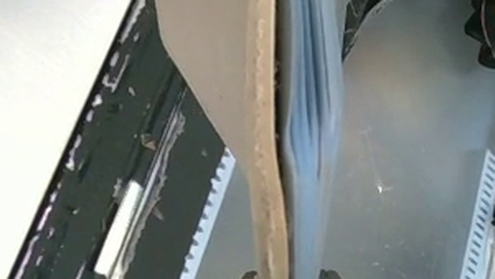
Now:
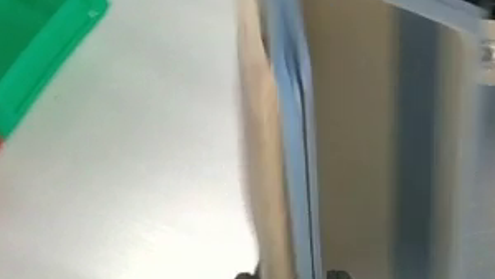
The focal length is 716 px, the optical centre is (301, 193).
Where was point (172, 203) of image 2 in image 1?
out of view
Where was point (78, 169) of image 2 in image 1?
out of view
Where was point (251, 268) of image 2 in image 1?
[52, 165]
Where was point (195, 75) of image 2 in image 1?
out of view
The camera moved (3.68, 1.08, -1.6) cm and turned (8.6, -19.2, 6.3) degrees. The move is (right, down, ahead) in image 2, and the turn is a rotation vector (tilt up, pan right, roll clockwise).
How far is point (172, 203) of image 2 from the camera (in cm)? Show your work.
Same point in image 1: out of view, so can't triangulate
Estimated depth ≈ 49.1 cm
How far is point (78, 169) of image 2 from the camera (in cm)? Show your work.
Same point in image 1: out of view, so can't triangulate
Estimated depth ≈ 46.9 cm
